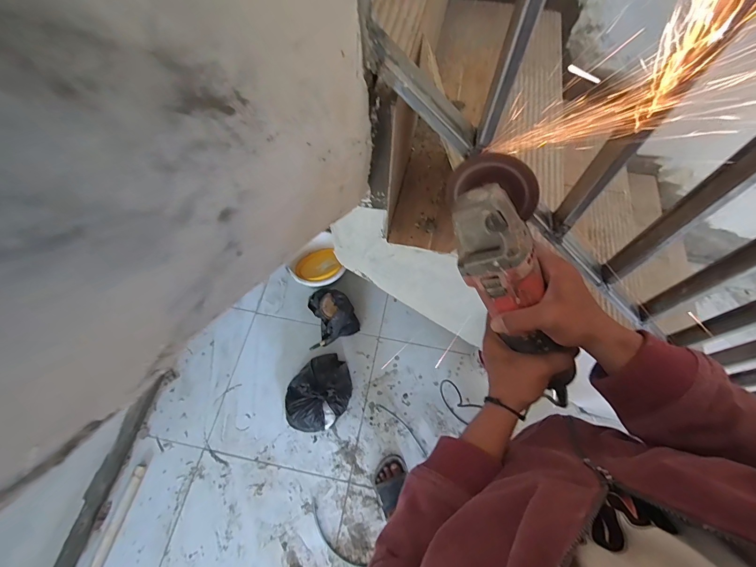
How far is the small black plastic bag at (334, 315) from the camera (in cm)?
131.1
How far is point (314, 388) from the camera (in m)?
1.145
